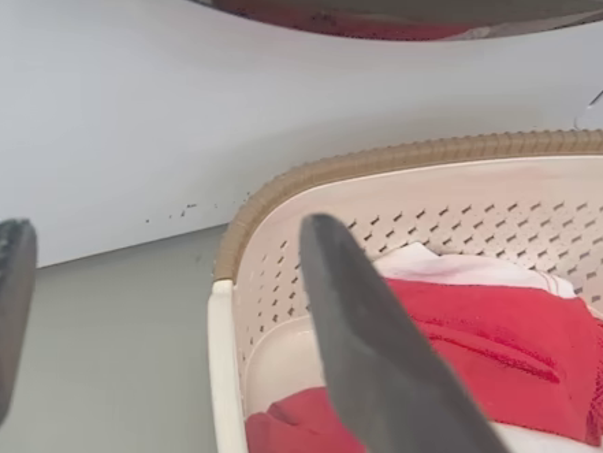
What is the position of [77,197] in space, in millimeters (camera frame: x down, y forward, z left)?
(-16, 354, 122)

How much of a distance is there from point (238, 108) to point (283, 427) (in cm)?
17.9

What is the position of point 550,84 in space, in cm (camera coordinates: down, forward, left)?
(-8.6, 42.3, -14.6)

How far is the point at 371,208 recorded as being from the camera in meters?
0.37

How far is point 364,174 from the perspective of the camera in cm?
34.2

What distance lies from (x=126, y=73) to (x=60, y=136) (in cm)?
5.0

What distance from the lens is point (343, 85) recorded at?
1.118ft

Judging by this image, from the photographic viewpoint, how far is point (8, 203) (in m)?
0.33

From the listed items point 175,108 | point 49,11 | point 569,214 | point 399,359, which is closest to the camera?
point 399,359

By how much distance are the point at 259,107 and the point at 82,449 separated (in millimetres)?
236

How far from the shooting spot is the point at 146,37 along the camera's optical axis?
25.8 centimetres

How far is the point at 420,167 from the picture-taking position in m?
0.35

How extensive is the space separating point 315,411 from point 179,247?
0.14 meters

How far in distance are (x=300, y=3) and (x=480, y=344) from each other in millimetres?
245

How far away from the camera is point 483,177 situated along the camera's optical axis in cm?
36.9

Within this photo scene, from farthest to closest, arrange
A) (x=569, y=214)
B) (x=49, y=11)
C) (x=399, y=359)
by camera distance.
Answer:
(x=569, y=214) > (x=49, y=11) > (x=399, y=359)

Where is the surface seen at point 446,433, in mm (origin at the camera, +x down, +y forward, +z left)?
(20, 69, -14)

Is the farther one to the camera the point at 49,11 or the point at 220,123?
the point at 220,123

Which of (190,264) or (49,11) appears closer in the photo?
(49,11)

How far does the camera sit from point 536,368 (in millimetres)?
392

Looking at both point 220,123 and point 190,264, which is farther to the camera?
point 190,264

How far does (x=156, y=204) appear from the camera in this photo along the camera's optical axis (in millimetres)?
392

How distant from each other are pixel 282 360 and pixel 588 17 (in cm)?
25.8
